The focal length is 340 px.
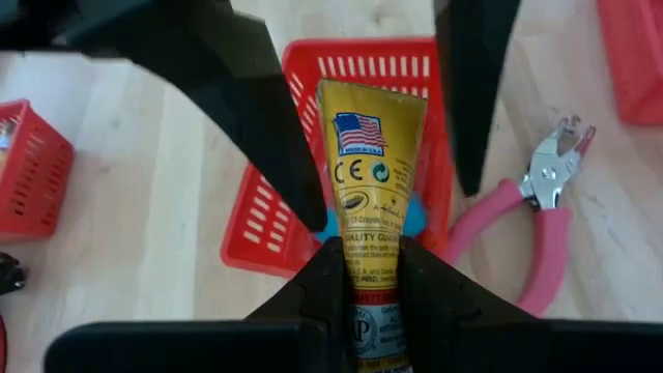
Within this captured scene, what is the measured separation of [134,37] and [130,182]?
252 mm

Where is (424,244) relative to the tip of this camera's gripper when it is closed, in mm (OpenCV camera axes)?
(40, 10, 77)

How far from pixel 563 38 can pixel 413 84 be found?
0.405 ft

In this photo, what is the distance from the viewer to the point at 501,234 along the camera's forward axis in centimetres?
20.3

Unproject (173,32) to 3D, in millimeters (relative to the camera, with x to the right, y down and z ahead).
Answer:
(-36, -36, 75)

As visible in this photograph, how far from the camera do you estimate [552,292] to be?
0.563 feet

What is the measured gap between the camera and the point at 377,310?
3.25 inches

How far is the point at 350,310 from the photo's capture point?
8.3 cm

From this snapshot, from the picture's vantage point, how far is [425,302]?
0.234 feet

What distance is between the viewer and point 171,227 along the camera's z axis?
26.0cm

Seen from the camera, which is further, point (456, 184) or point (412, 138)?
point (456, 184)

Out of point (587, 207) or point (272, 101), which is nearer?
point (272, 101)

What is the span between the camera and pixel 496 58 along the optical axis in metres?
0.077

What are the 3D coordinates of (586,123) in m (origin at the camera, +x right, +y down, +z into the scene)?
(0.165, -0.044, 0.217)

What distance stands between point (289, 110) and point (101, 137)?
0.961 ft

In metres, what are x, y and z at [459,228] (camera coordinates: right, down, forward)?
(0.073, 0.022, 0.196)

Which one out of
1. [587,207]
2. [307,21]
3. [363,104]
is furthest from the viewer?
[307,21]

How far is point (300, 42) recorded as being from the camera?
0.222 m

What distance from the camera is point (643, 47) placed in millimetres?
183

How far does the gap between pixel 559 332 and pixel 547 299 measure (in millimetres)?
166

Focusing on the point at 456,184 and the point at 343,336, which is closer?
the point at 343,336

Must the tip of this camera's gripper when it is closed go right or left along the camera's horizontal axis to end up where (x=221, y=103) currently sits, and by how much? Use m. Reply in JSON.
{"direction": "left", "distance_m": 0.041}

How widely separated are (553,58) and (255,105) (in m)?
0.246

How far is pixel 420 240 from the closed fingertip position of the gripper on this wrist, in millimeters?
94

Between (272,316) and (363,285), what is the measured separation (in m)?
0.031

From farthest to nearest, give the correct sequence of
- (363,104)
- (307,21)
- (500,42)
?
(307,21) > (363,104) > (500,42)

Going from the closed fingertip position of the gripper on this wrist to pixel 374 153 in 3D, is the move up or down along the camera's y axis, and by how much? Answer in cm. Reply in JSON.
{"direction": "up", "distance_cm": 2.9}
